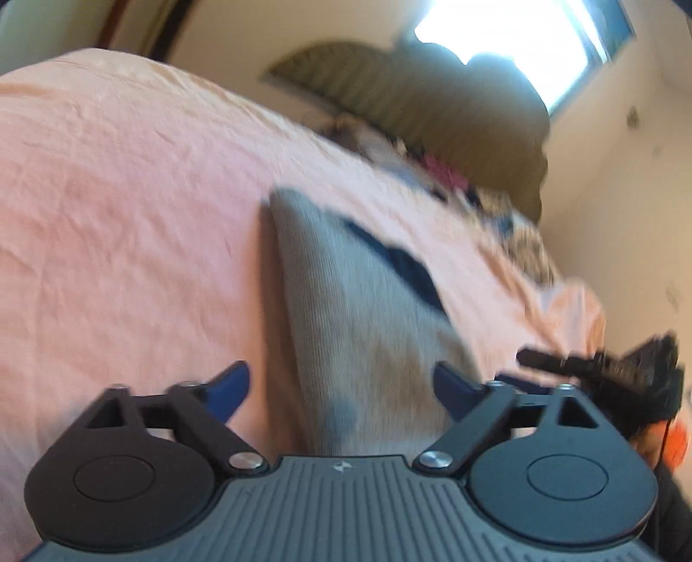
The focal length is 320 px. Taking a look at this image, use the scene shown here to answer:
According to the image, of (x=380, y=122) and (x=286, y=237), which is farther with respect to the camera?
(x=380, y=122)

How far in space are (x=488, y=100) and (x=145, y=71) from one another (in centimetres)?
156.1

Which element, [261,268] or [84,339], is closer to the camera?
[84,339]

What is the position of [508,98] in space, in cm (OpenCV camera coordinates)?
(89.1, -100.6, 133.6)

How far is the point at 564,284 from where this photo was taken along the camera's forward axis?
820mm

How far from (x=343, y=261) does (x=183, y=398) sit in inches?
6.95

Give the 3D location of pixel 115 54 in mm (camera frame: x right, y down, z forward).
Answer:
(-432, -447, 379)

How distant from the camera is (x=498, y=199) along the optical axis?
5.609 feet

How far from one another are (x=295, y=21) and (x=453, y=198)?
994 mm

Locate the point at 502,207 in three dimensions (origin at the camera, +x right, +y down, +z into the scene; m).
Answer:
(0.937, -0.465, 1.669)

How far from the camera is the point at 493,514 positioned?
4.2 cm

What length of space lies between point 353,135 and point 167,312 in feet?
3.79

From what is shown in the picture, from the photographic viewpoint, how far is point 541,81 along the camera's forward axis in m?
1.34

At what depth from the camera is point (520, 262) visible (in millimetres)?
1334

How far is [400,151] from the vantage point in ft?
4.11

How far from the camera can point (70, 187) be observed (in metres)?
0.18

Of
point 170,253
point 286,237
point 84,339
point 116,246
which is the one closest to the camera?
point 84,339

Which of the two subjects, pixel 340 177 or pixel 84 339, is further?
pixel 340 177

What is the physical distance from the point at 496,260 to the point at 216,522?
789 mm

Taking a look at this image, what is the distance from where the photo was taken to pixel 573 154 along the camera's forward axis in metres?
1.69

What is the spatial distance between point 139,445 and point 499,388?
10.3cm

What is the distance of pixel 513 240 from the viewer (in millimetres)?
1269

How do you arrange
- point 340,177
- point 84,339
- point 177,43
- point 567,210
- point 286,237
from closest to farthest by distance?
point 84,339 < point 286,237 < point 340,177 < point 177,43 < point 567,210
